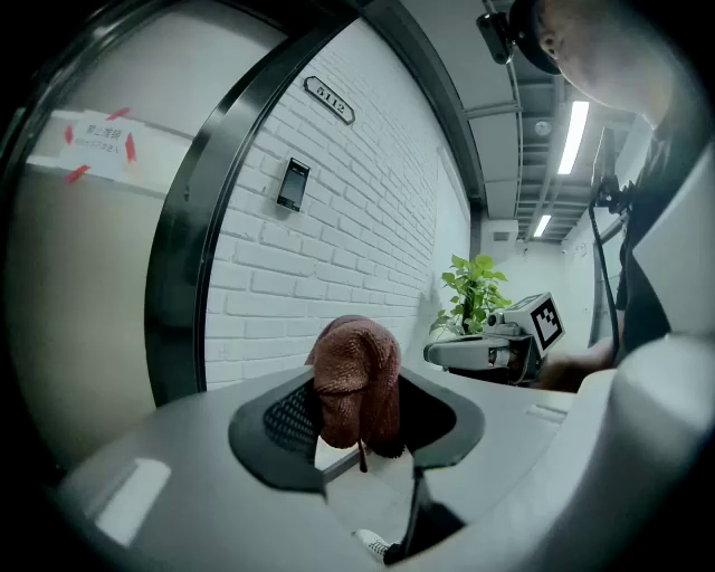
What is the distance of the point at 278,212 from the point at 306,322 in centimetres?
34.5

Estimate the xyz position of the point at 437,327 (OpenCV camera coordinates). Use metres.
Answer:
(0.534, 0.292, 1.050)

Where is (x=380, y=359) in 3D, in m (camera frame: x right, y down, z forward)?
(0.012, 0.038, 0.082)

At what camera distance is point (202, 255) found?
0.910ft

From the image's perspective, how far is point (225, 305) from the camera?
0.349m

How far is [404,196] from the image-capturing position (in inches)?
36.48

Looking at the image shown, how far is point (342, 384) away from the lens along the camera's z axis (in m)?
0.078

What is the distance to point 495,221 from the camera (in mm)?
2912

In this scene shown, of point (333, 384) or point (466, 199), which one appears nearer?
point (333, 384)

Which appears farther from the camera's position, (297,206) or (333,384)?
(297,206)

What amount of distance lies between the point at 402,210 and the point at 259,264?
820 millimetres

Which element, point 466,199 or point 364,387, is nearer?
point 364,387

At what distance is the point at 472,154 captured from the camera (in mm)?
1858

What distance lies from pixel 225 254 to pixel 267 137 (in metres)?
0.348

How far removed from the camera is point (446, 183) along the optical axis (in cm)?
162.1

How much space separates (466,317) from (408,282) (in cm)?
68.8

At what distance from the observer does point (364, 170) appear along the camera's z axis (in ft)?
2.145
